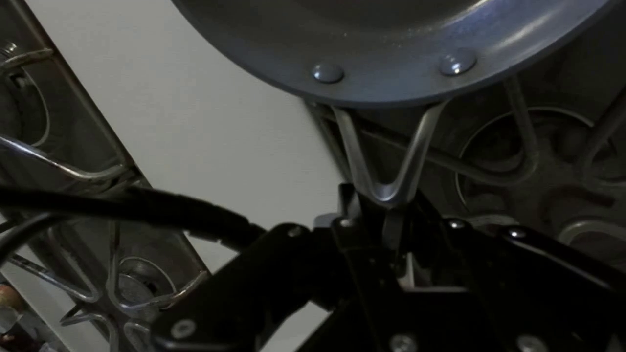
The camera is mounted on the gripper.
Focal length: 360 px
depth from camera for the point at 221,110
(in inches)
10.5 inches

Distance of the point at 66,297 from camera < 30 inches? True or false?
True

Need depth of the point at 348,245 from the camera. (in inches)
4.5 inches

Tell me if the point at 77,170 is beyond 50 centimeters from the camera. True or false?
False

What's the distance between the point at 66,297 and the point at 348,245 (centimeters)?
45.9 centimeters

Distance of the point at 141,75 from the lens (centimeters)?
27.4 centimeters

